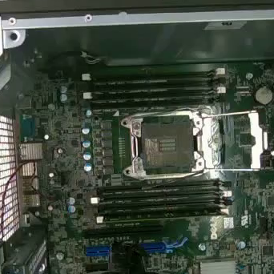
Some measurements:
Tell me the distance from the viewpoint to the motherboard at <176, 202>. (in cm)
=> 36.2 cm
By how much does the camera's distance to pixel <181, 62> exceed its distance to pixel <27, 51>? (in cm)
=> 10.7 cm
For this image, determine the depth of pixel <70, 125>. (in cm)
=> 35.4 cm
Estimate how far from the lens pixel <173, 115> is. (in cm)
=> 36.5 cm
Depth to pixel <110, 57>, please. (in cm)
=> 33.1 cm
